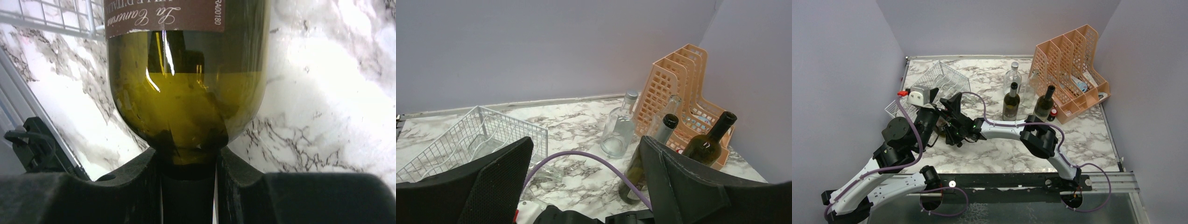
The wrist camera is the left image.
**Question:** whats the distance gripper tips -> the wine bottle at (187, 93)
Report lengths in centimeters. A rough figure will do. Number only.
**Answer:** 7

